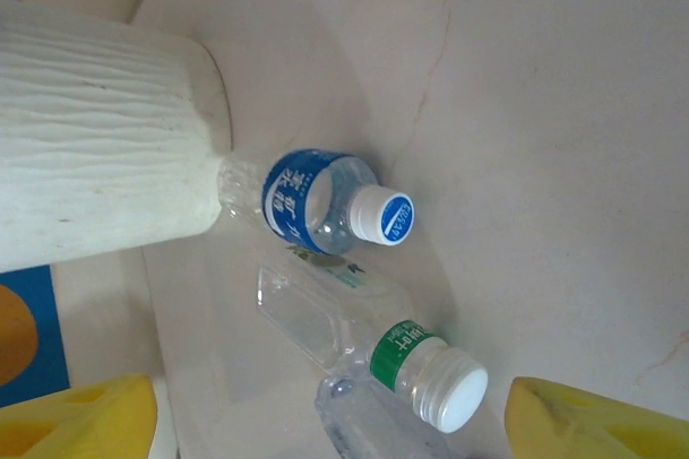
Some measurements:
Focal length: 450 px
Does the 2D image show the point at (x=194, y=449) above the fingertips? nope
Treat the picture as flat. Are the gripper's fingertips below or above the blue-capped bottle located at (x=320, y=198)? below
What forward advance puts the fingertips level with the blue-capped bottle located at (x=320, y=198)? 16.5cm
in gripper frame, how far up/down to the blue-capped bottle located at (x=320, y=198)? down: 2.0cm
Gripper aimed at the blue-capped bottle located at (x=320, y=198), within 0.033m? yep
